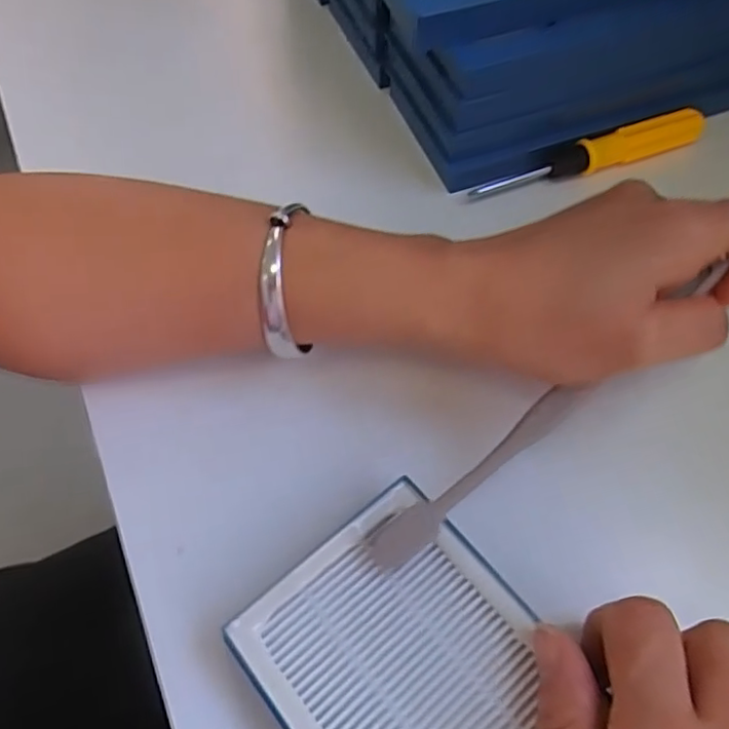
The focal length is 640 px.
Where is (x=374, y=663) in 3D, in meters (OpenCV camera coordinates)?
(0.003, 0.100, 0.215)

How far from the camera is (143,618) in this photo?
234 mm

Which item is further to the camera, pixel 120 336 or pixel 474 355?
pixel 120 336

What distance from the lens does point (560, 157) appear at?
327 millimetres

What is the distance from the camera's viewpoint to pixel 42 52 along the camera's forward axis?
70.2 centimetres

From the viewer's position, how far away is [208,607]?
0.236 meters

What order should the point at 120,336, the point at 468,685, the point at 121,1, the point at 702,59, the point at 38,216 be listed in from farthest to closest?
the point at 121,1 → the point at 702,59 → the point at 120,336 → the point at 38,216 → the point at 468,685

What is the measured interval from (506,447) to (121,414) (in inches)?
6.12

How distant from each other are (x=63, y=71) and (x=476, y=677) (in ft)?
2.510

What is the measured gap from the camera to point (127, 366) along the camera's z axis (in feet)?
0.903

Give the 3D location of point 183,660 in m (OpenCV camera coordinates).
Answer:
(-0.064, 0.105, 0.227)

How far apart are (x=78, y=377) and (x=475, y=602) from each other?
18.6 cm

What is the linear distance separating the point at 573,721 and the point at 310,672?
3.26 inches

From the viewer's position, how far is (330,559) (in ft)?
0.744

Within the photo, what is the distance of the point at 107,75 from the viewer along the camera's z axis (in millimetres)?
729

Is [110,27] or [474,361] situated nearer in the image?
[474,361]

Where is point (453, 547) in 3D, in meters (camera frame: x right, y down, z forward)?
(0.032, 0.065, 0.228)

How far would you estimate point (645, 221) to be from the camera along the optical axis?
217 millimetres

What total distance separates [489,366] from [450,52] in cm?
14.3

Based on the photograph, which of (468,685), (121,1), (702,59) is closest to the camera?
(468,685)

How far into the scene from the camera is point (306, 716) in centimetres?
20.5

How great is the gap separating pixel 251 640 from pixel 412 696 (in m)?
0.056
